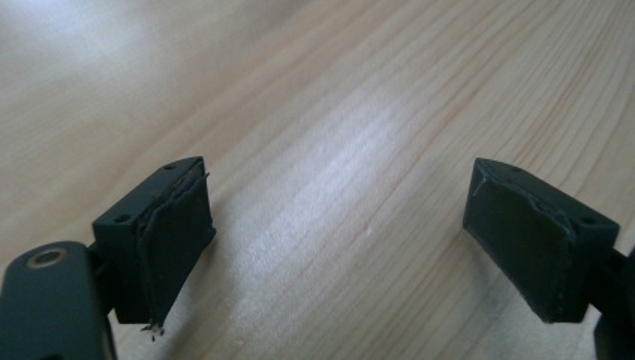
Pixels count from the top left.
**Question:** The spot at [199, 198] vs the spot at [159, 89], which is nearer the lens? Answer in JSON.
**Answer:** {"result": "spot at [199, 198]"}

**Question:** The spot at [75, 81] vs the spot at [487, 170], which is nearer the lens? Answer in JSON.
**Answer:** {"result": "spot at [487, 170]"}

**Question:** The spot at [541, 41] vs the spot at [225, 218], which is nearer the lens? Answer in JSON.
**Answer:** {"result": "spot at [225, 218]"}

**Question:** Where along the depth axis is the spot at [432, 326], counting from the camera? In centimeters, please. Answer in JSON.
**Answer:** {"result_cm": 9.4}

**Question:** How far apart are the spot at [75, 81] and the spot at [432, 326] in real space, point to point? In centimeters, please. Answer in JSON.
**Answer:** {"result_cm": 15.7}

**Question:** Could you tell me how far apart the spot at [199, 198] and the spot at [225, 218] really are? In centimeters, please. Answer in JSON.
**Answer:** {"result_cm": 2.2}

